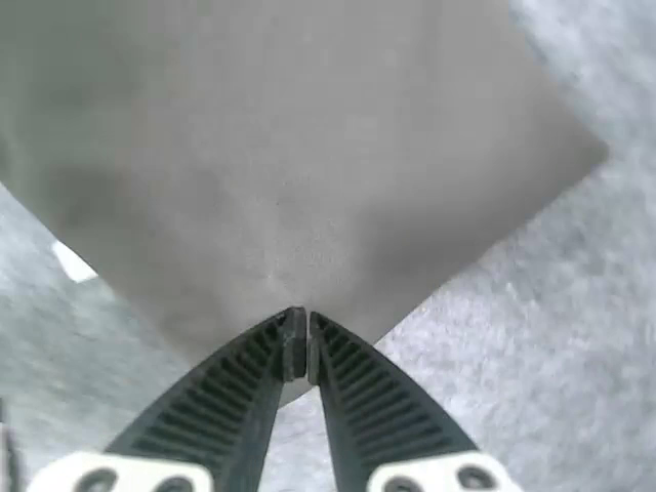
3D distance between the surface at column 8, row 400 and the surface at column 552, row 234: 24.2 centimetres
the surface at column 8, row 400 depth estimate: 20.5 centimetres
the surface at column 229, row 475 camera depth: 7.6 centimetres
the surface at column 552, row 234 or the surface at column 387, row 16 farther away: the surface at column 552, row 234
